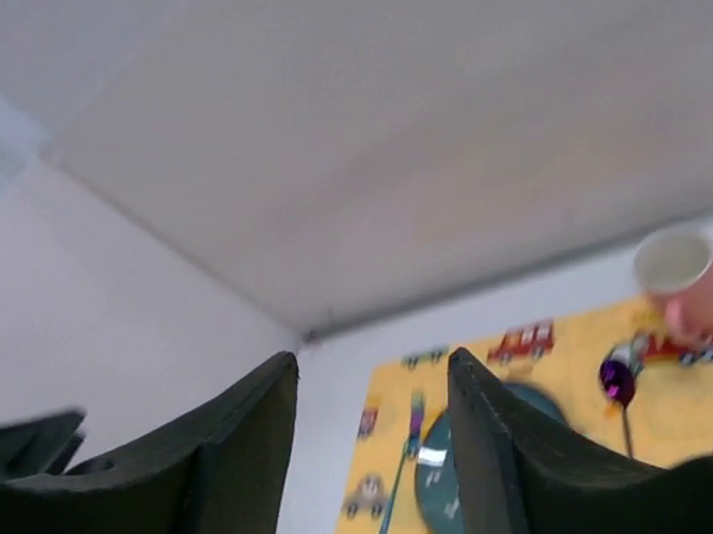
Which has the larger distance to the camera, the spot at (578,197) or the spot at (136,271)? Answer in JSON.

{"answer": "spot at (136,271)"}

What's the distance to the spot at (583,459) from the camera position in centimeters? Roughly is fine. Answer in JSON.

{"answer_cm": 7}

delta depth the spot at (112,319) vs the spot at (184,48) in centimeters? Roughly is fine. Answer in JSON.

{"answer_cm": 20}

Farther one, the spot at (669,85) or the spot at (162,25)? Answer in JSON.

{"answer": "spot at (162,25)"}

how far is it the spot at (162,25) to the spot at (583,459)
[centimeters] Roughly is fine. Answer in JSON.

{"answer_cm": 72}

Judging from the image, how far is the spot at (184,48) from the spot at (578,197) in centimeters? Roughly is fine. Answer in JSON.

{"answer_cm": 53}

